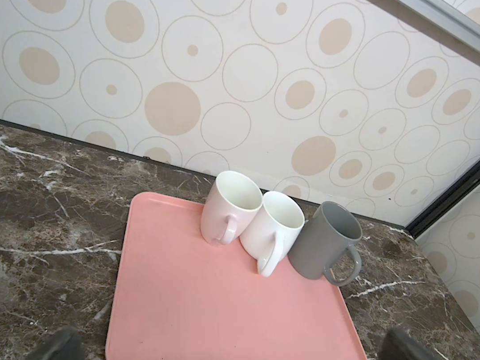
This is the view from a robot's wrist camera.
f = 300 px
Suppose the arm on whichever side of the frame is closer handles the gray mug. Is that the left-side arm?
no
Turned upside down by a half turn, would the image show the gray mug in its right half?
no
